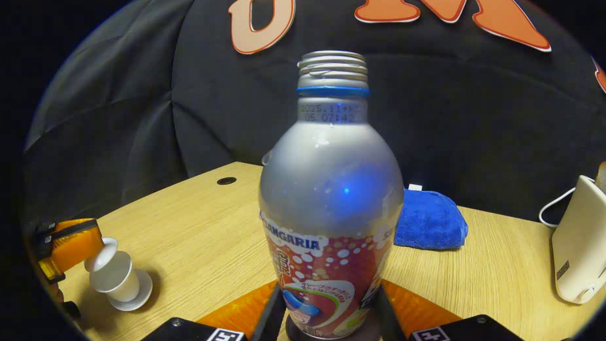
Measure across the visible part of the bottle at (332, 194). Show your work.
True size: about 6.0 cm
Edge pixels: (259, 194), (403, 194)
Size in pixels = 403 - 259 = 144 px
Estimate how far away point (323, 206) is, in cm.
7.2
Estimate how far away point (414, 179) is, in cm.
45.0
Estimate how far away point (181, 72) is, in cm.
55.7
